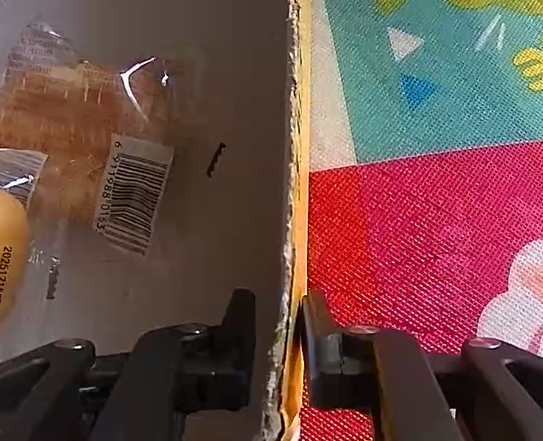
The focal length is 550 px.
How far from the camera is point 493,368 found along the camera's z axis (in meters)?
0.079

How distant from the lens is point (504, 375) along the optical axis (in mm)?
77

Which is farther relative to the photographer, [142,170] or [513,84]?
[513,84]

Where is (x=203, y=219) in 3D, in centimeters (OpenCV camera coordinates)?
(-2.2, 0.0, 17.7)

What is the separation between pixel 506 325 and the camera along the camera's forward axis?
0.177 metres

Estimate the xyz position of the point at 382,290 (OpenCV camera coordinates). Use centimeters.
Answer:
(3.8, 2.4, 18.7)

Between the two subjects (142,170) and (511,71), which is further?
(511,71)

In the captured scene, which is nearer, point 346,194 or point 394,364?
point 394,364

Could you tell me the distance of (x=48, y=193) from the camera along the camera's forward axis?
16.8cm

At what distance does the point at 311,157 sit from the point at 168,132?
5.4 centimetres

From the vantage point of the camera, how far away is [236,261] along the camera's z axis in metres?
0.173

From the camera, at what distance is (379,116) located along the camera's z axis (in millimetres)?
204

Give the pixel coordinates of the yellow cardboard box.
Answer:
[294, 87]

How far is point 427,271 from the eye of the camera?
186 millimetres

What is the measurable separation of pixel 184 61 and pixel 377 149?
0.077 meters

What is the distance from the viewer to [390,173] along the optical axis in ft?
0.647

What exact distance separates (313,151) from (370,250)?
0.042 meters

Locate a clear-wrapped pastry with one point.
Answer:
(87, 135)
